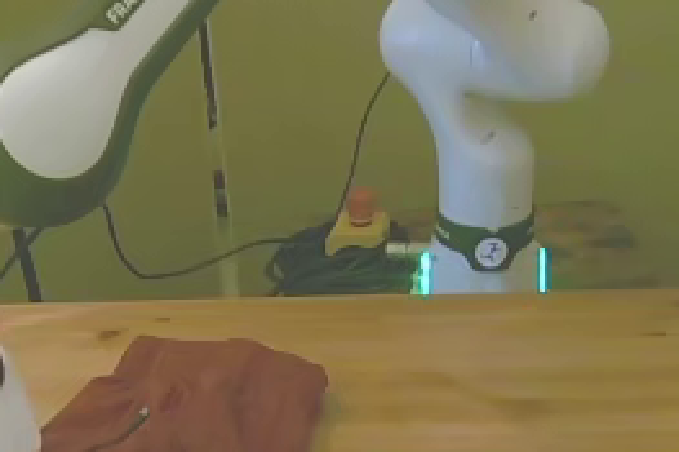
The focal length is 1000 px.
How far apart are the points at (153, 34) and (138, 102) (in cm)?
4.1
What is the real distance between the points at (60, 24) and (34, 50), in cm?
2.5
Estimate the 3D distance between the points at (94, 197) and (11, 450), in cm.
14.6
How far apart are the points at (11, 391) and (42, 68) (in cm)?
17.4
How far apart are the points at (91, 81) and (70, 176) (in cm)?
5.4
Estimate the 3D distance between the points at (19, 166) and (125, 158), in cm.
6.3
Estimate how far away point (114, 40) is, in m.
0.550
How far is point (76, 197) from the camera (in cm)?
53.8
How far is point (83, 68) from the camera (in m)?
0.534
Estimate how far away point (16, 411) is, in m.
0.555
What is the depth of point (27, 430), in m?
0.559
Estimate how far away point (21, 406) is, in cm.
55.8
